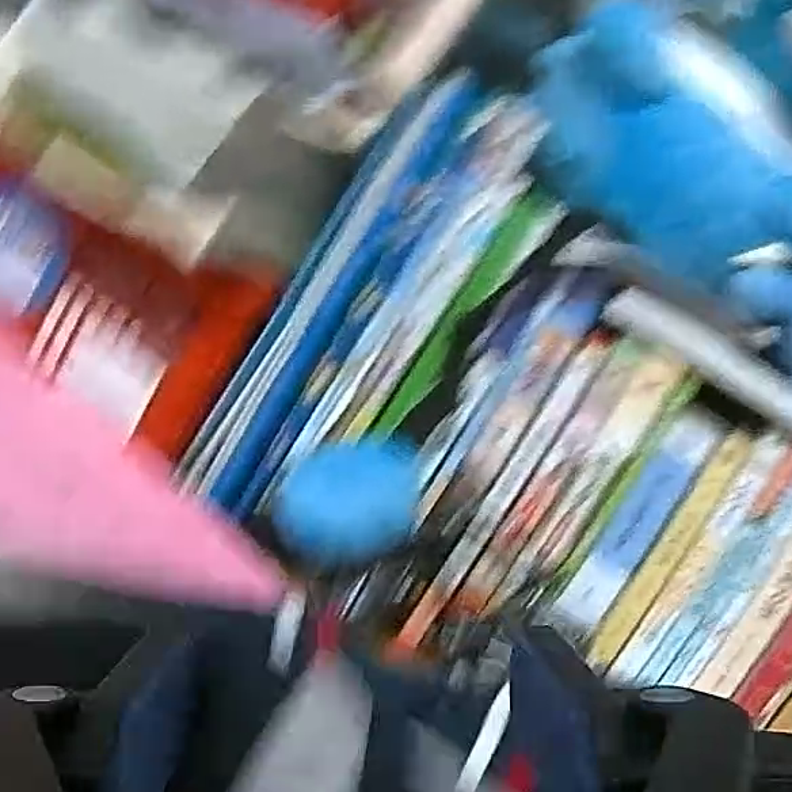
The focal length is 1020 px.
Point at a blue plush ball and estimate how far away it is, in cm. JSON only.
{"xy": [347, 505], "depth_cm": 52.2}
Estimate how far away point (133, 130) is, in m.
0.521
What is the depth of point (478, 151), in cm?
54.3
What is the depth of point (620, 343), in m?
0.546
